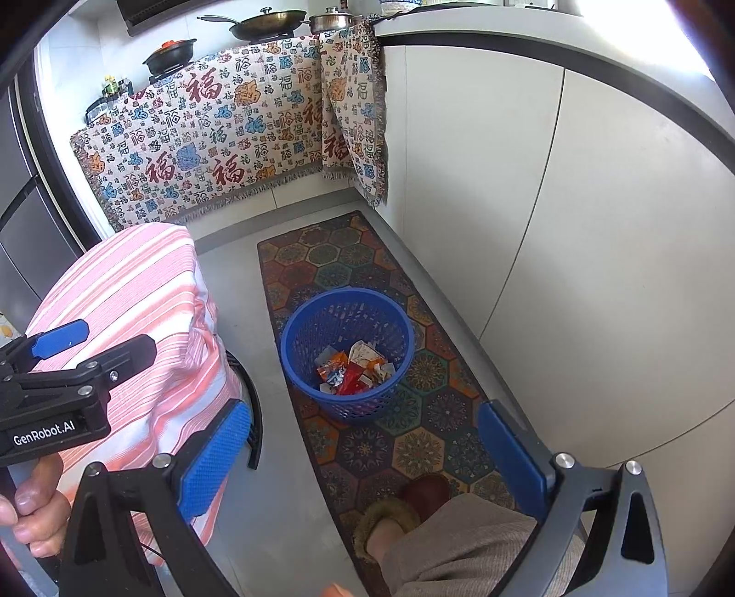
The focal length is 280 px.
(1) the depth at the point at 454,345? [cm] Roughly is fine.
Solution: Estimated at 75 centimeters.
(2) How far is the point at 333,525 located from the point at 132,216? [cm] Roughly is fine.
Solution: Roughly 117 centimeters in a straight line.
(3) Distance of the point at 274,231 from the lens? [cm] Roughly is fine.
Solution: I'd say 109 centimeters.
(4) Pick the nearer of the point at 333,525 and the point at 600,318.
Solution: The point at 600,318 is the nearer one.
